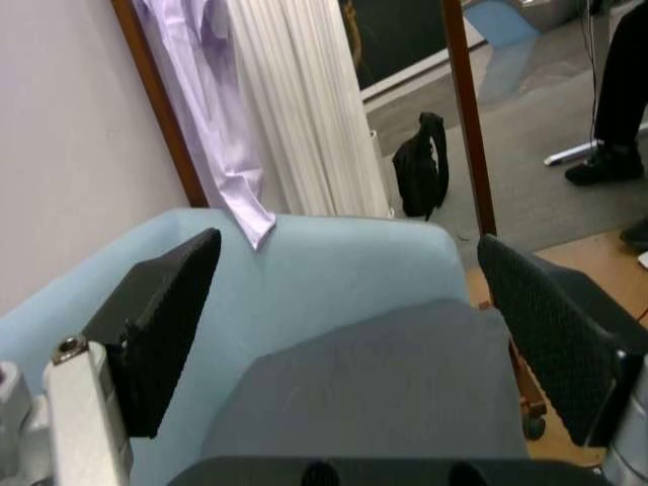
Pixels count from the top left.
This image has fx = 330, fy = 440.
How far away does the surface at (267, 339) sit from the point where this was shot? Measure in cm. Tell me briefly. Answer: The surface at (267, 339) sits 83.2 cm from the camera.
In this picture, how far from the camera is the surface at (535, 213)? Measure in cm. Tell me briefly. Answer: The surface at (535, 213) sits 144.0 cm from the camera.
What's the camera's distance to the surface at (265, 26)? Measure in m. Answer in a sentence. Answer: The camera is separated from the surface at (265, 26) by 1.077 m.
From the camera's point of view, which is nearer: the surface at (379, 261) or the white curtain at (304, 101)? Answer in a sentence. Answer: Comparing how far the surface at (379, 261) and the white curtain at (304, 101) are from the camera, the nearer is the surface at (379, 261).
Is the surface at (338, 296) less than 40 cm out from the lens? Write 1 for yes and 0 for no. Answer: 0
